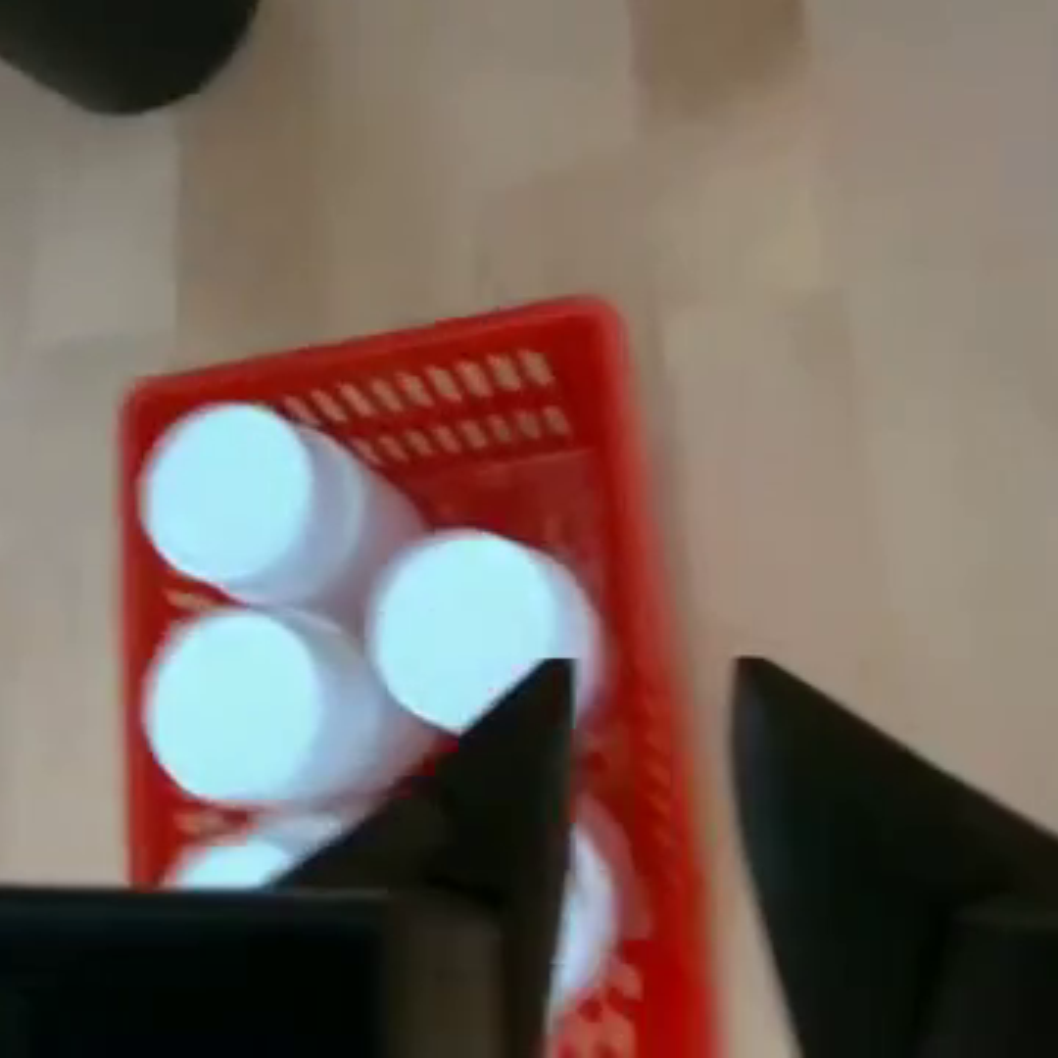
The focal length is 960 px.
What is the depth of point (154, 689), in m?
0.176
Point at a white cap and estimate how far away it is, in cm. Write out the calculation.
Location: (277, 724)
Edge pixels: (288, 615), (288, 800)
Span in pixels = 800 − 615 = 185 px
Actual span ≈ 3.3 cm
Distance from the camera = focal length × actual span / span in pixels = 960 × 3.3 / 185 = 17.1 cm
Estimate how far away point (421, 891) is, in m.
0.057
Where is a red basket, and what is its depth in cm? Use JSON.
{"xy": [480, 407], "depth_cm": 22.5}
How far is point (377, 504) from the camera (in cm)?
21.2
